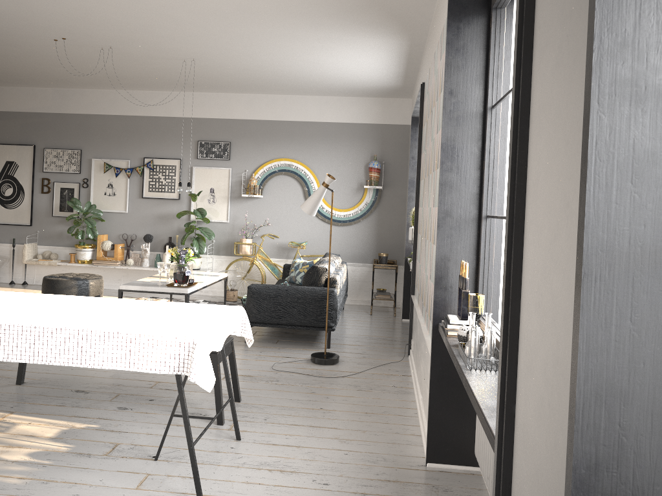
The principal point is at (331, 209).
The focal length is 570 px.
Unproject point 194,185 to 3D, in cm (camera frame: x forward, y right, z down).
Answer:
(847, -202, -35)

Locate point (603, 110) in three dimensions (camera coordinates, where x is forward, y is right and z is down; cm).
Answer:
(85, 41, -15)

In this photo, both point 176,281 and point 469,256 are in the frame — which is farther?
point 176,281

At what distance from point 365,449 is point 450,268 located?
1186mm

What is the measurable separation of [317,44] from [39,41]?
2962 mm

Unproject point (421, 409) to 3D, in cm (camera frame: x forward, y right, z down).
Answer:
(385, 61, 135)

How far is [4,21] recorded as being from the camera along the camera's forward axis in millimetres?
5375

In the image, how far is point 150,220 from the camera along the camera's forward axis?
855 cm

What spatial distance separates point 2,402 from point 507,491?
3.64 m

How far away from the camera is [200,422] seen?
3623mm

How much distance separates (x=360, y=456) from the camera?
3.24m

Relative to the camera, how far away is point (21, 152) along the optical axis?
8714mm

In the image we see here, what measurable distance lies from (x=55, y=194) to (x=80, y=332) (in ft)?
22.2

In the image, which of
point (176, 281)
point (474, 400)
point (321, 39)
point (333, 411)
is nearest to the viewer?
point (474, 400)

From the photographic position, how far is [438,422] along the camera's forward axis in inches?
124

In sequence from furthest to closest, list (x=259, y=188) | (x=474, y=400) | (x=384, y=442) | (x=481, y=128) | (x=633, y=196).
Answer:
(x=259, y=188) → (x=384, y=442) → (x=481, y=128) → (x=474, y=400) → (x=633, y=196)

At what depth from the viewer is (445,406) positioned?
124 inches

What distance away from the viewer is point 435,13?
178 inches

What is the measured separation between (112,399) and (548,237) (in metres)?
3.65

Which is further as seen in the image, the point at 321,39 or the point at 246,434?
the point at 321,39

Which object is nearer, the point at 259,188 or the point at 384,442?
the point at 384,442

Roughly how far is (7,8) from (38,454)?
3816mm

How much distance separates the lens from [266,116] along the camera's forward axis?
8393 mm
